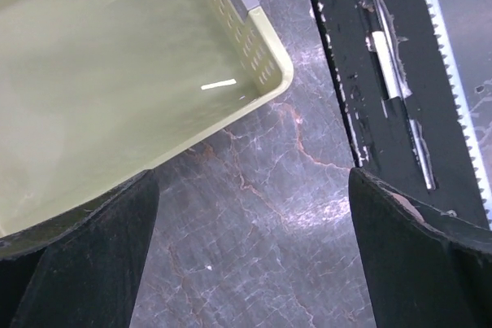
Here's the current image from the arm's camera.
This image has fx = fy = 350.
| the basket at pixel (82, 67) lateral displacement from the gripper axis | Left: 6.3 inches. |
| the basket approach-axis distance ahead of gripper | 6.9 inches. |
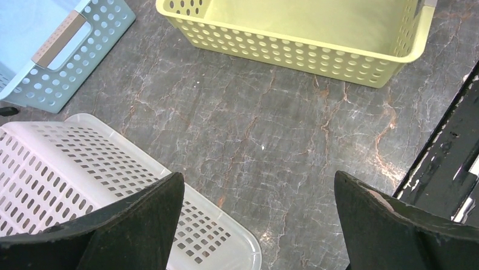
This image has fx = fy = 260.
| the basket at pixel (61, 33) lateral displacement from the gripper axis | Left: 9.3 inches. |
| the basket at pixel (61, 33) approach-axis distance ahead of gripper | 8.8 inches. |
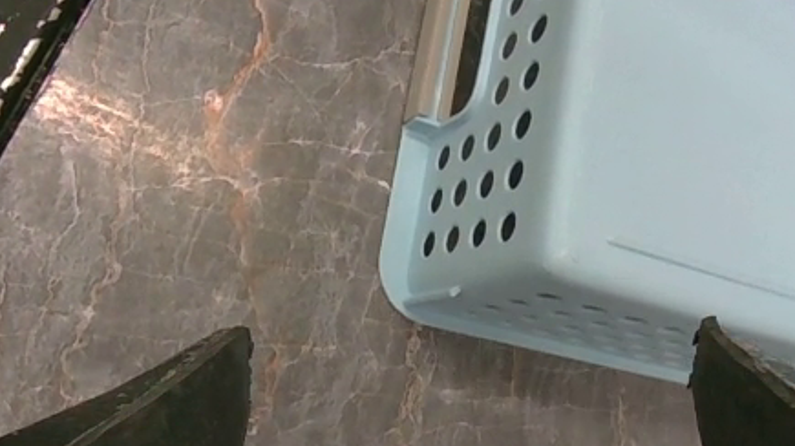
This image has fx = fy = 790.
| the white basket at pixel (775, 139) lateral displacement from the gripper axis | Right: 3.5 inches. |
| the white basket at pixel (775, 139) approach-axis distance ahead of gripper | 3.6 inches. |
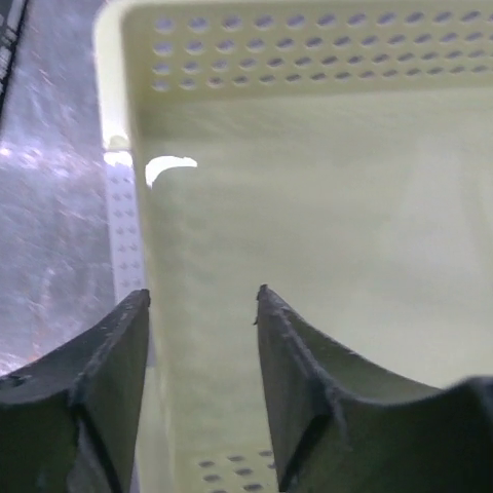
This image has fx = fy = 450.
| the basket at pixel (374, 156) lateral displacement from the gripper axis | Right: 4.1 inches. |
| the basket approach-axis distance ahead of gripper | 5.3 inches. |
